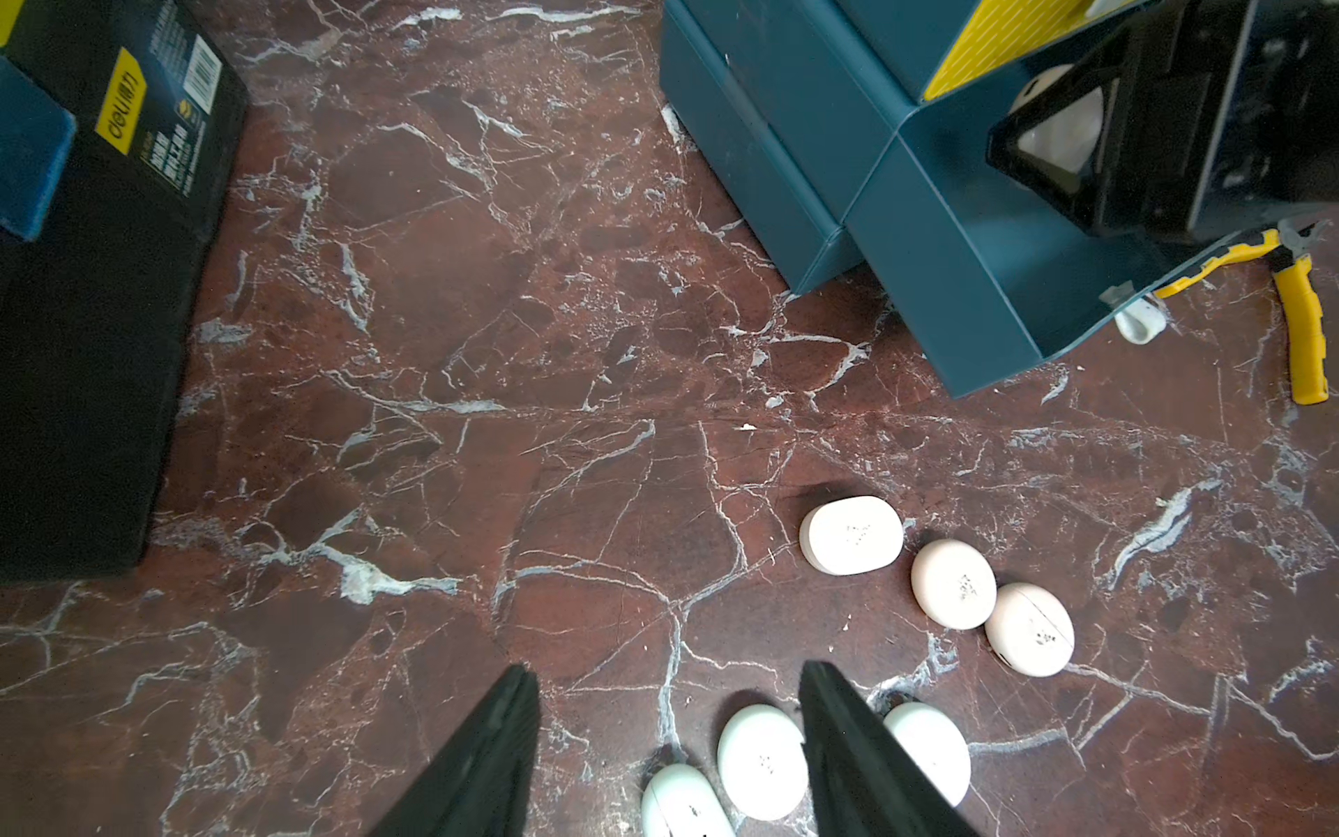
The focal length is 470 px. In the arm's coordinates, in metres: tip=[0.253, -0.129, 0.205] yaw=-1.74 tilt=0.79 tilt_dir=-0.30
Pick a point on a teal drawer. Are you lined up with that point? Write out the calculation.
Teal drawer: at (806, 242)
Spot straight below the gripper: (626, 614)
Error right in the image: about 0.107 m
Error up in the image: about 0.211 m
Image right, in the arm's axes = (cos(yaw), sin(yaw)) = (cos(-1.74), sin(-1.74)) = (-0.168, -0.986)
Image up, in the arm's axes = (-sin(yaw), cos(yaw)) = (0.986, -0.168)
Move = error right * image right + error up * image up = 0.107 * (-0.168, -0.986) + 0.211 * (0.986, -0.168) = (0.190, -0.141) m
Target = tip + move = (0.253, -0.129) + (0.190, -0.141) = (0.443, -0.270) m
Length of the move = sqrt(0.190^2 + (-0.141)^2) = 0.237 m
Lined up (within 0.02 m)? 0.237 >= 0.02, so no
